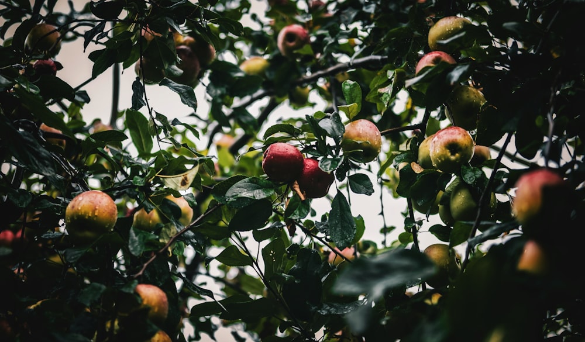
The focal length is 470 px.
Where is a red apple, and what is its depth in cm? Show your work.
Location: (535, 194)
Opposite edges: (519, 221), (550, 169)
Span in the image = √((550 − 519)² + (221 − 169)²) = 61 px
Actual span ≈ 7.2 cm
Distance = focal length × actual span / span in the image = 470 × 7.2 / 61 = 55.5 cm
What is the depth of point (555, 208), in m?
0.542
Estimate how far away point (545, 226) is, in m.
0.544
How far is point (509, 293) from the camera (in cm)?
49.7
